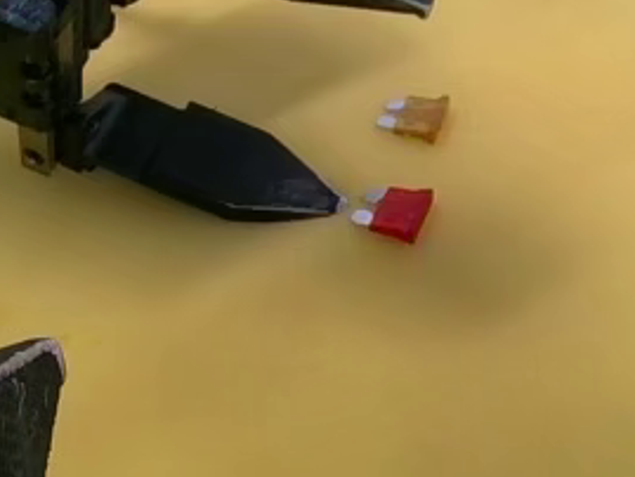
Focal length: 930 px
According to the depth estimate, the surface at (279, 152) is 0.262m from the camera.
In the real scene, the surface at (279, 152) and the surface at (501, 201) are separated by 0.062m, point to point.
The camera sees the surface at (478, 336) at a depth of 0.219m.
